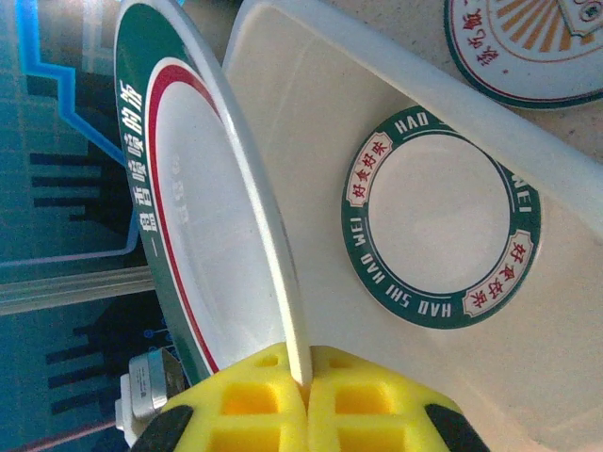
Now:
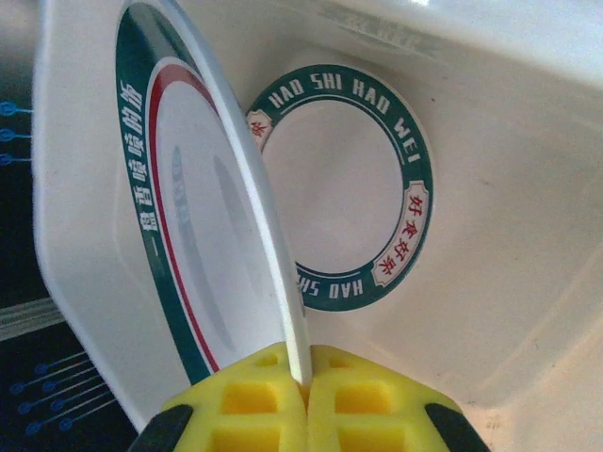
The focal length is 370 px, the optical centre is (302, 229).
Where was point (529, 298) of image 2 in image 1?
out of view
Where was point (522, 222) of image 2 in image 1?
out of view
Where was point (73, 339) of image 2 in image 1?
hidden
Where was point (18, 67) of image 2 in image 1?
hidden
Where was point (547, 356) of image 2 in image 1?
out of view
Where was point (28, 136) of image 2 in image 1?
hidden
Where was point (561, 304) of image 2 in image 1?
out of view
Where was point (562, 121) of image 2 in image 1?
out of view
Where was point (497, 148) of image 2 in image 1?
out of view
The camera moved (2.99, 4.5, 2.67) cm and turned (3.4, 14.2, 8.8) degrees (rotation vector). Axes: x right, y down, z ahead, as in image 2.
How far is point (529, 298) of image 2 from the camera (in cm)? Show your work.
Same point in image 1: out of view, so can't triangulate
Estimated depth ≈ 22.7 cm
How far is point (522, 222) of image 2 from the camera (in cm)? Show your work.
Same point in image 1: out of view, so can't triangulate
Estimated depth ≈ 22.5 cm
